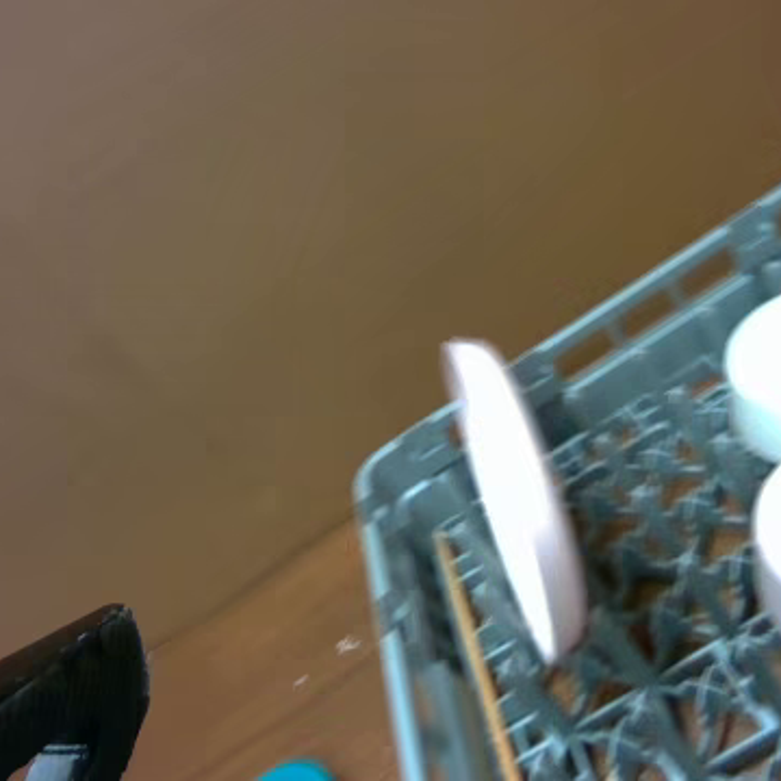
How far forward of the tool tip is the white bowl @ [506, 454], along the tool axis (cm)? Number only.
20.4
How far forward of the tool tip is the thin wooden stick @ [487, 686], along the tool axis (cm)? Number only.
24.6
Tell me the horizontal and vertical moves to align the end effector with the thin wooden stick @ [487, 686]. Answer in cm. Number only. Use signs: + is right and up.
(+0.4, -27.7)
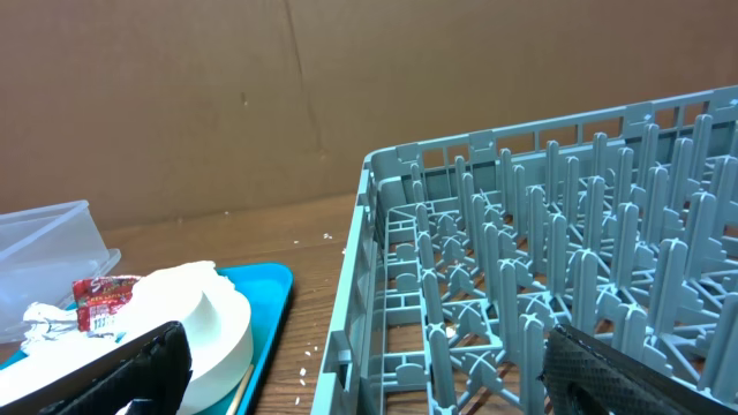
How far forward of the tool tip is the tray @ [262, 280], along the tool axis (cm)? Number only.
30.6
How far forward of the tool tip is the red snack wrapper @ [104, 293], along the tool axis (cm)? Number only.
26.7
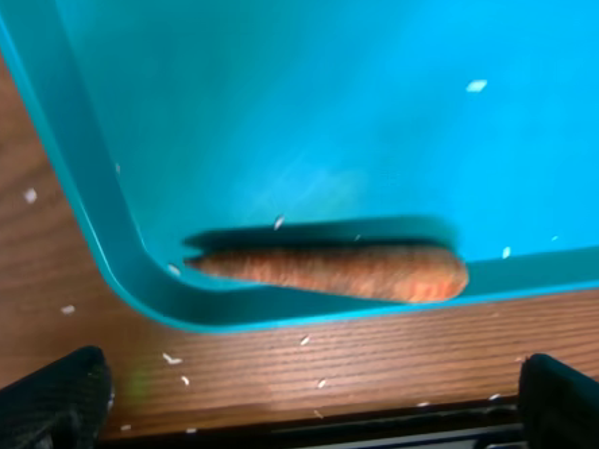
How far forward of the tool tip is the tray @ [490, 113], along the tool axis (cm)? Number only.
10.6
